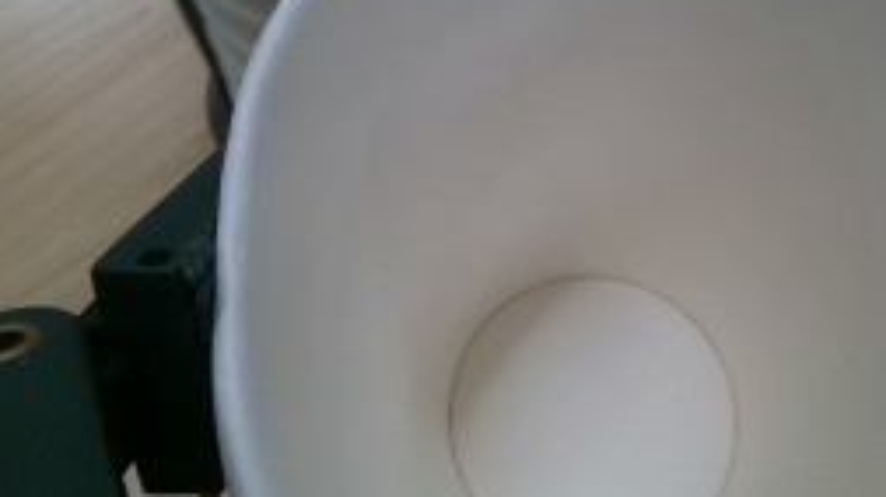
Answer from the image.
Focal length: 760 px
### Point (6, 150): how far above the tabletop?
0.0cm

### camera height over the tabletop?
21.7cm

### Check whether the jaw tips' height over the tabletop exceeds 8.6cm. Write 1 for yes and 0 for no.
1

